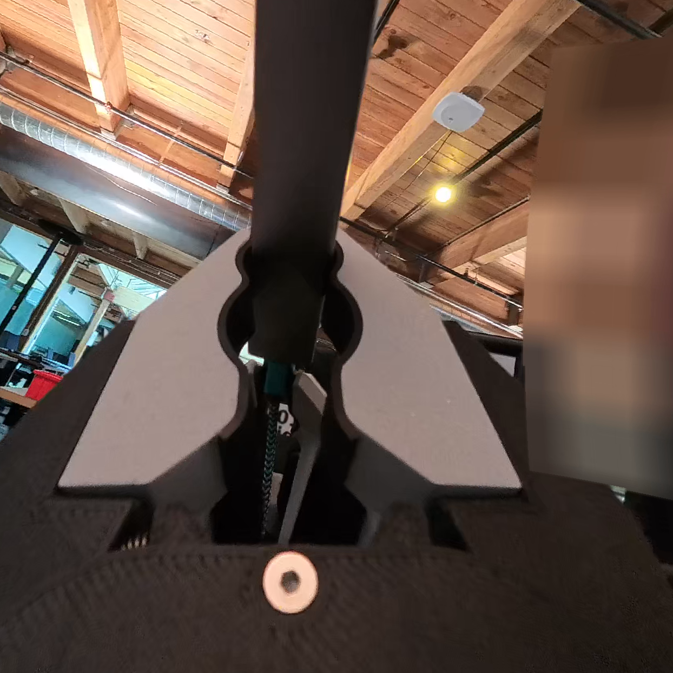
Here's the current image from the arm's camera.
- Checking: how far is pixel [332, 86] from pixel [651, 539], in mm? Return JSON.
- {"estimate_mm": 389}
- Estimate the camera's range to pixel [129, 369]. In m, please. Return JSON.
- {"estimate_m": 0.08}
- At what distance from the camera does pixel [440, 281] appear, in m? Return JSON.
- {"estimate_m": 4.77}
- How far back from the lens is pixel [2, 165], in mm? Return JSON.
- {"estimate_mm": 3860}
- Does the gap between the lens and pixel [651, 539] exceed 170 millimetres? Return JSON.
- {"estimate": true}
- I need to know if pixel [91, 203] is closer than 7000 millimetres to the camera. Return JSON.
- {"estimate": true}
